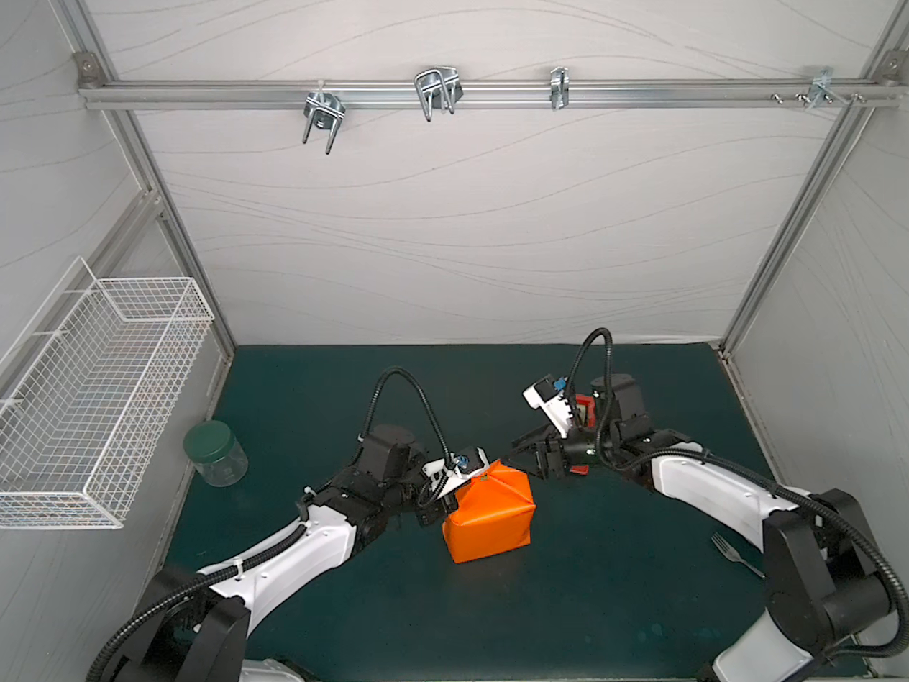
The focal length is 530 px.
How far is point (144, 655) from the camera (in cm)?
43.2
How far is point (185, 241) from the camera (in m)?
1.033
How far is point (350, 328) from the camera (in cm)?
122.8
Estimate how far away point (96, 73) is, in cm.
78.7
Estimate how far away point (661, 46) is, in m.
0.798
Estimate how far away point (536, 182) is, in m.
0.958
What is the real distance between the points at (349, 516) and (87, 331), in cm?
49.0
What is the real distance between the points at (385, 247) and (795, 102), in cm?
73.6
